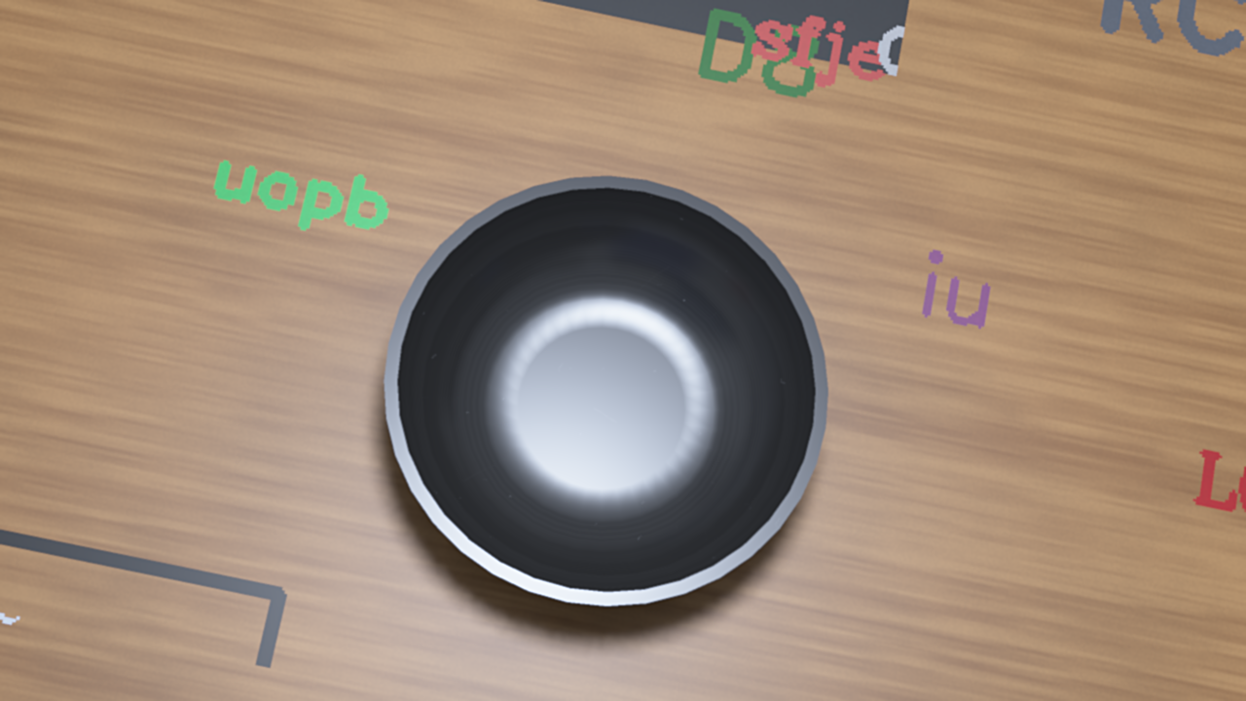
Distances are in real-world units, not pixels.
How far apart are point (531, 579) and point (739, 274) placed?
0.09 metres

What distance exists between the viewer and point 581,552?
0.64 m

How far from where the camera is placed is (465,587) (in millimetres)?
640

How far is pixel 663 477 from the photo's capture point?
2.123 ft

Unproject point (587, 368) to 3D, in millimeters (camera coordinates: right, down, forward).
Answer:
(-9, 4, 653)

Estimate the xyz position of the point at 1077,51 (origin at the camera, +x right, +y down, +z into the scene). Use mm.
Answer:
(116, -76, 691)

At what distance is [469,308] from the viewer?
0.65m

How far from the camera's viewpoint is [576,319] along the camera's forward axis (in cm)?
65.6

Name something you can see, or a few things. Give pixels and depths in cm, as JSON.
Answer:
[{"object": "bowl", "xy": [605, 390], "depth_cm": 65.2}]

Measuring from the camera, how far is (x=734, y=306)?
2.144 ft

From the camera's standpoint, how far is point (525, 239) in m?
0.65

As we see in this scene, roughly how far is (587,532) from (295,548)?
69 mm

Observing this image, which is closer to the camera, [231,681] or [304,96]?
[231,681]

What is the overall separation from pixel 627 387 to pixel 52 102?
0.519 feet

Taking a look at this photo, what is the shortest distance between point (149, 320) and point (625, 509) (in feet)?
0.40

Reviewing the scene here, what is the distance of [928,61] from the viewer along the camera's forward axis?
0.69m
